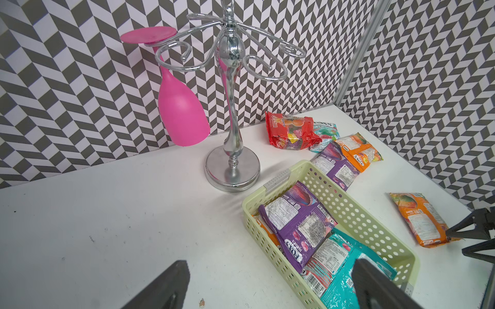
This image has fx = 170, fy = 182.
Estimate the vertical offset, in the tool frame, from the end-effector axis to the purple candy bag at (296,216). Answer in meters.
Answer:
down by 0.168 meters
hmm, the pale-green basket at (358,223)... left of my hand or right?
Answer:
right
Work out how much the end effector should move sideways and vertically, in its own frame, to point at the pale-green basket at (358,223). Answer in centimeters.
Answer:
right by 20.9 centimeters, then down by 18.9 centimeters
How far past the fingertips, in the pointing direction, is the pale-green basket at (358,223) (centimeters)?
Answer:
22.4 centimeters
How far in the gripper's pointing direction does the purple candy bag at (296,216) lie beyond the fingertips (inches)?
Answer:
8.7 inches
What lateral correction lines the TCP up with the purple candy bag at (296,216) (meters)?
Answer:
right by 0.072 meters
